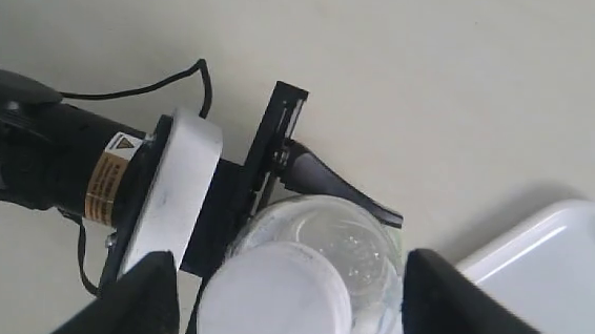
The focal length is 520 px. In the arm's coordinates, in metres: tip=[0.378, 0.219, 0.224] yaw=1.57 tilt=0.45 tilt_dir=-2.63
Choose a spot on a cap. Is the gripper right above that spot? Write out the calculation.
Cap: pixel (272, 322)
Spot straight below the gripper: (302, 279)
Offset right in the image ≈ -0.008 m
Offset up in the image ≈ -0.011 m
Image right, in the arm's axes = (cos(yaw), sin(yaw)) = (cos(1.57), sin(1.57)) = (0.001, 1.000)
Image up, in the arm's axes = (-sin(yaw), cos(yaw)) = (-1.000, 0.001)
Move = offset right · image right + offset up · image up = -0.008 · (0.001, 1.000) + (-0.011) · (-1.000, 0.001) = (0.011, -0.008) m
Target = tip + move = (0.378, 0.219) + (0.011, -0.008) = (0.389, 0.211) m
Length of the move = √(0.011² + (-0.008)²) = 0.014 m
Lined up (within 0.02 m)? 0.014 < 0.02, so yes
